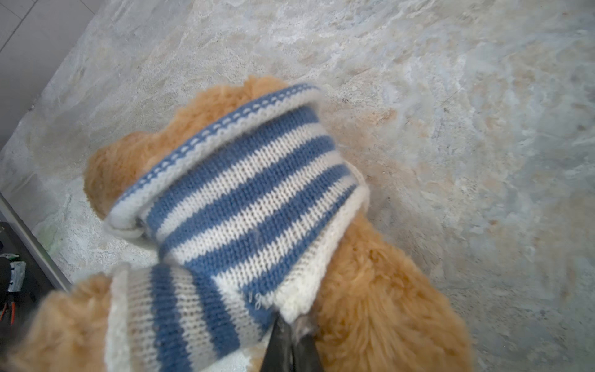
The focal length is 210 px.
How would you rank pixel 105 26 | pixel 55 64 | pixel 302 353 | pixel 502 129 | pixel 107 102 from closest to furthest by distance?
pixel 302 353 → pixel 502 129 → pixel 107 102 → pixel 105 26 → pixel 55 64

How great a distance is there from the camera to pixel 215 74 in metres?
0.274

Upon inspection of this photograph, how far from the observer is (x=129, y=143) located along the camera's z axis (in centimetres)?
10.7

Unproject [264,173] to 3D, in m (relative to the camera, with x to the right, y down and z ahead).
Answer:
(-0.009, -0.010, 0.080)

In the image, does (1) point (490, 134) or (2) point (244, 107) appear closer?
(2) point (244, 107)

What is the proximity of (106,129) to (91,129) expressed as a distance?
31 millimetres

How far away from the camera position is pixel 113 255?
0.818 ft

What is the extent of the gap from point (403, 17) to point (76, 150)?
460mm

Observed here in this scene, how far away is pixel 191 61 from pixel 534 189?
38.7 centimetres

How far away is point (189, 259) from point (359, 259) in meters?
0.068

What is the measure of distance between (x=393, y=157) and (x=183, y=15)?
14.53 inches

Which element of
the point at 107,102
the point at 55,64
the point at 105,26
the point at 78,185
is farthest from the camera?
the point at 55,64

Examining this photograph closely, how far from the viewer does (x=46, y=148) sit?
1.102 ft

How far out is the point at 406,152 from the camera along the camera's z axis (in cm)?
18.8

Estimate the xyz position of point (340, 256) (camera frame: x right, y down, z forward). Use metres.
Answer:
(0.022, 0.022, 0.087)

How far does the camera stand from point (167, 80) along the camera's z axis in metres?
0.296

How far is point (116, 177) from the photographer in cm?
10.6

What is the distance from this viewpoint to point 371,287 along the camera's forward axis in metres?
0.087

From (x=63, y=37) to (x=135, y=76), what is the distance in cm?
27.7

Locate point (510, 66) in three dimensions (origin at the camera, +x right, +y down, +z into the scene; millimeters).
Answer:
(193, -108, 182)

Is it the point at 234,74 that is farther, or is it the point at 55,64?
the point at 55,64

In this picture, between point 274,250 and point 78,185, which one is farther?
point 78,185

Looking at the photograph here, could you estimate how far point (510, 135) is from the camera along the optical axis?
169 mm
